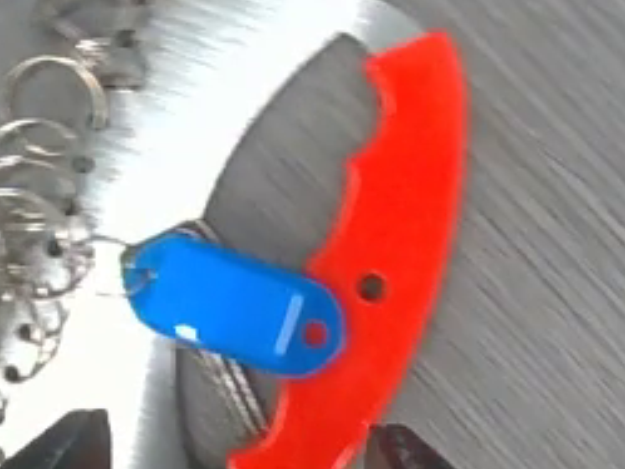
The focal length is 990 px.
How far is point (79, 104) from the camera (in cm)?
22.3
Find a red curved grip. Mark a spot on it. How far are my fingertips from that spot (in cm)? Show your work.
Where the fingertips would meet: pixel (231, 446), depth ≈ 14.9 cm
Red curved grip: pixel (382, 259), depth ≈ 21.9 cm
Forward = object depth − fingertip depth = 21.9 − 14.9 = 7.0 cm
Right of the fingertips ≈ 3.2 cm
Down from the fingertips ≈ -3.3 cm
Distance = √(forward² + right² + down²) = √(7.0² + 3.2² + (-3.3)²) = 8.4 cm
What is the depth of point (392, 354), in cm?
22.1
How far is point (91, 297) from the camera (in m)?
0.23
